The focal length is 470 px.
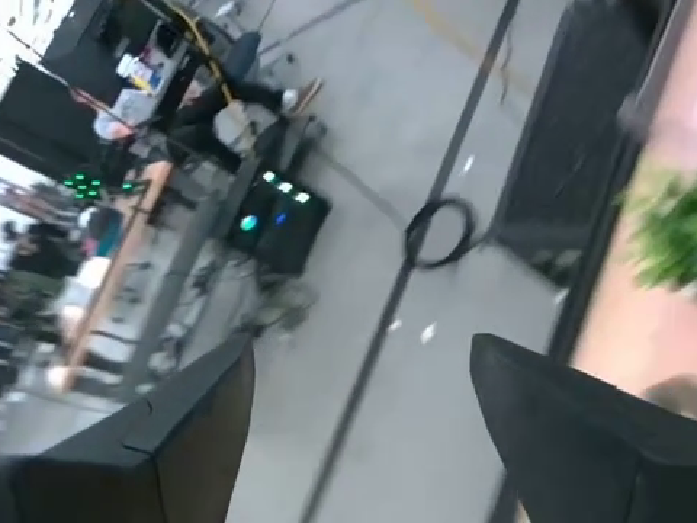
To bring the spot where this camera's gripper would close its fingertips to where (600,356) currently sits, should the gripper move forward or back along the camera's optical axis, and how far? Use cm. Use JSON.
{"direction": "forward", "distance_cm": 37.2}

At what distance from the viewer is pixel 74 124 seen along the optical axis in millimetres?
2575

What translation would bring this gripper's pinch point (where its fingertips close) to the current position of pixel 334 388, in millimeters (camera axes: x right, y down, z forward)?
(-64, 526, 1910)

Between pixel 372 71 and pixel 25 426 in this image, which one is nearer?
pixel 372 71

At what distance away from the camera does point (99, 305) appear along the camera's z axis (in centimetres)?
208.2

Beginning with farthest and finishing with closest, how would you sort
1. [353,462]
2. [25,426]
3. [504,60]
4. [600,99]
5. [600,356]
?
1. [25,426]
2. [504,60]
3. [353,462]
4. [600,99]
5. [600,356]

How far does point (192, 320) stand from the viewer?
9.224 feet

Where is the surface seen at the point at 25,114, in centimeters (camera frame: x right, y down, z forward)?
(-177.3, -81.0, 244.2)

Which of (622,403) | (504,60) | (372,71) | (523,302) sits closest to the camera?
(622,403)

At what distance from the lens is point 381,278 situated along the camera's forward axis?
2107mm

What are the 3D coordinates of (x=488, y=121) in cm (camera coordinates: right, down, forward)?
(59.5, -59.9, 206.5)

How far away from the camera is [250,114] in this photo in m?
3.084

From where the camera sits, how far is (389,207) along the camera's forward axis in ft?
7.546

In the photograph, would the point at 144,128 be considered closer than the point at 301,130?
Yes

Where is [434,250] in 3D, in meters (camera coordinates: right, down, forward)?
(0.340, -0.043, 1.912)

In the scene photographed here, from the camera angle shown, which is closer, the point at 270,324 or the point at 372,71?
the point at 270,324

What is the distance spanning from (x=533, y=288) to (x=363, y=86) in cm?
195.1

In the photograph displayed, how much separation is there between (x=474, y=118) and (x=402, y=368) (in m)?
1.151

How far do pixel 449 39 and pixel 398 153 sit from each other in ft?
2.257

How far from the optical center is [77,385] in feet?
7.491

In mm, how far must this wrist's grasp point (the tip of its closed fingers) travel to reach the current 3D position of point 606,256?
489

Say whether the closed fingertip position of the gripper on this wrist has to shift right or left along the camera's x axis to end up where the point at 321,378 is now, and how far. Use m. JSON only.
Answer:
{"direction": "left", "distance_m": 0.126}

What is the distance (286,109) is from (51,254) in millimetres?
1853

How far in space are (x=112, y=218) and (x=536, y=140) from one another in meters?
2.095

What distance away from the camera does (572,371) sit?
85 mm

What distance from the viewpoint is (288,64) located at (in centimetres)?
417.3

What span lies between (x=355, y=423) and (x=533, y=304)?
820 millimetres
